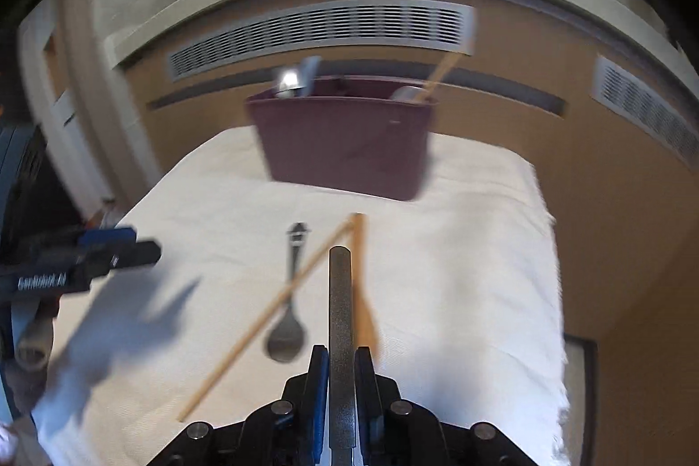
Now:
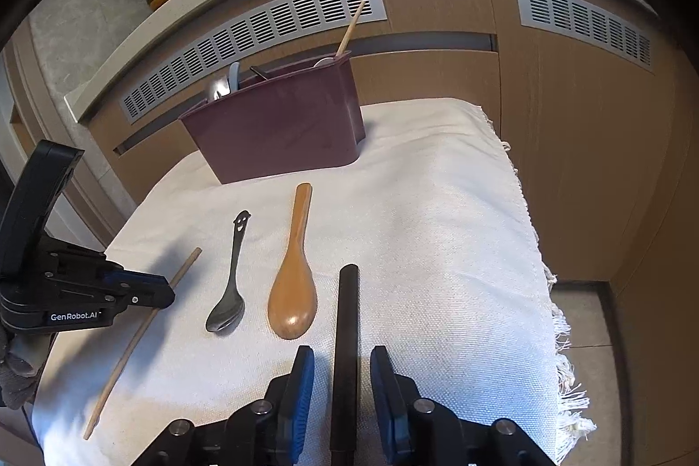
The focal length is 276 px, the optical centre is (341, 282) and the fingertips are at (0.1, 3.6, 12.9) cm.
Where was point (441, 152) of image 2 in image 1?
[501, 219]
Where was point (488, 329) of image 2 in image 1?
[514, 398]
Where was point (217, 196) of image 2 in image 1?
[268, 193]
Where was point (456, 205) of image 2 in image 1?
[506, 280]
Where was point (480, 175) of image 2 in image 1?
[531, 253]
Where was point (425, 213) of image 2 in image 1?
[479, 281]
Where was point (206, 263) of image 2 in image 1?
[256, 272]
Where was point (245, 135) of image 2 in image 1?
[318, 142]
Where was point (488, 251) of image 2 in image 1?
[524, 330]
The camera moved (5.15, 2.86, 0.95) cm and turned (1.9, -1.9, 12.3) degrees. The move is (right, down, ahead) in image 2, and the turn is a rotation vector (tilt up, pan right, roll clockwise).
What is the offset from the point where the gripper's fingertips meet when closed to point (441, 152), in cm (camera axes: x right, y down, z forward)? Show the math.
Match in image 1: (501, 219)
Lens distortion: too large to triangulate
Estimated depth ~ 21.0 cm
Right of the camera ~ 8.7 cm
Down from the camera ~ -11.4 cm
Offset = (right, down, depth) - fingertips = (8.7, -11.4, 21.0) - (0.1, 3.6, 12.9) = (8.6, -15.0, 8.1) cm
Is that point where the fingertips would close? no
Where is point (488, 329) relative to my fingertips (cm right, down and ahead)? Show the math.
Match in image 1: (514, 398)
Lens distortion: too large to triangulate
Estimated depth ~ 11.4 cm
Right of the camera ~ 6.8 cm
Down from the camera ~ 2.2 cm
Offset = (right, down, depth) - fingertips = (6.8, 2.2, 11.4) - (0.1, 3.6, 12.9) = (6.7, -1.4, -1.5) cm
Is that point where the fingertips would close? no
